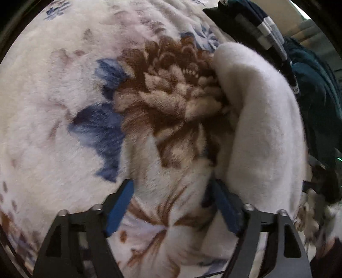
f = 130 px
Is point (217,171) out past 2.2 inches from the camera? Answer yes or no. Yes.
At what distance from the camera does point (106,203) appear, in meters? 0.074
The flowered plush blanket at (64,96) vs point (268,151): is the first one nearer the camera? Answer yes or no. No.
